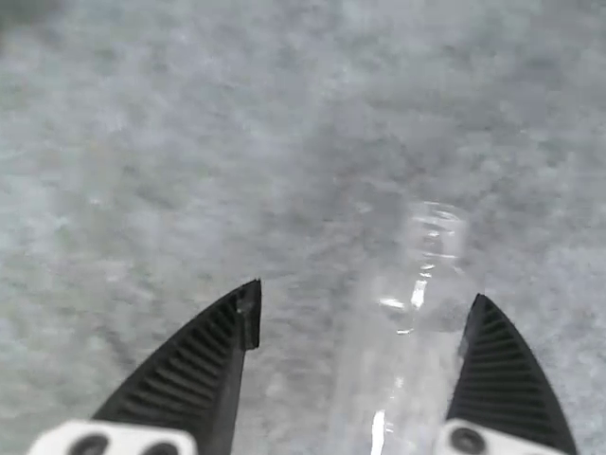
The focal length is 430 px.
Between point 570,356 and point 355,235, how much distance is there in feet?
0.364

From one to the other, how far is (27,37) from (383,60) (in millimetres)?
121

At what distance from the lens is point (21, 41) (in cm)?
14.4

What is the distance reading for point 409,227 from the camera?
169 mm

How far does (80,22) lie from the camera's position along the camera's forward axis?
5.56 inches

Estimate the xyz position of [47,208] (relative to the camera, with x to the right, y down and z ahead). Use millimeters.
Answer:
(-98, -8, 160)

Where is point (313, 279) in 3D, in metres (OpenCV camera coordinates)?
(0.001, 0.021, 0.173)

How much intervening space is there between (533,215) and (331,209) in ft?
0.259

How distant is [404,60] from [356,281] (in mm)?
85

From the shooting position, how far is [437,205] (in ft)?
0.545

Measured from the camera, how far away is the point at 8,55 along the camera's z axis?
0.145 metres

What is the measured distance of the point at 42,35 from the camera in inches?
5.60

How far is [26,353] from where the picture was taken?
179 mm

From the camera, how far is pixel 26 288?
170 mm

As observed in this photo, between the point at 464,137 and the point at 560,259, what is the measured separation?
0.065 meters

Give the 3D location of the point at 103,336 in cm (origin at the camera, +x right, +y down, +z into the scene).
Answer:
(-8.6, 4.5, 17.8)

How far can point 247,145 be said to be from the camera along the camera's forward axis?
15.5 centimetres

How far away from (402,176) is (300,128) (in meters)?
0.042
